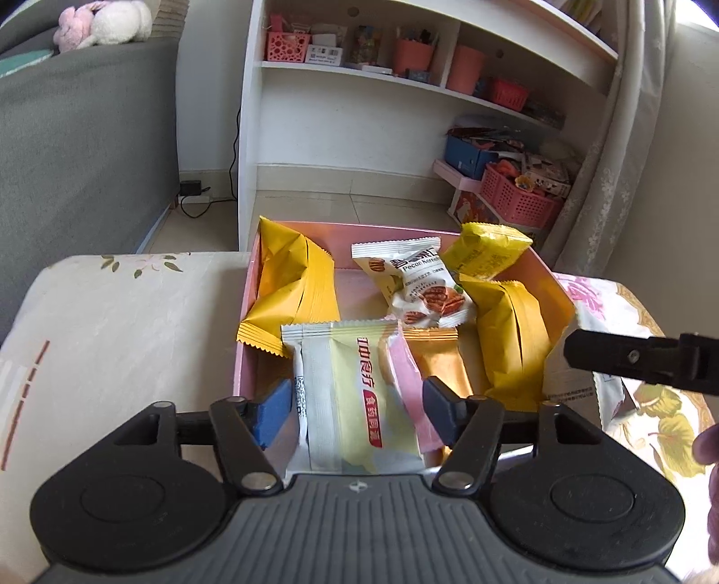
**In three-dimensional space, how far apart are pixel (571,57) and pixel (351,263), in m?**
~0.77 meters

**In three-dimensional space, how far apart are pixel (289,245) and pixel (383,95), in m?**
~0.93 meters

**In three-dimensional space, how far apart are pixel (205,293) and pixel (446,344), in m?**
~0.18 meters

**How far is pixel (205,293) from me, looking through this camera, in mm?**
~236 millimeters

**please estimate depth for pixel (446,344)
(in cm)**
~21 centimeters

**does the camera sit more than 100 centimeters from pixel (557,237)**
no

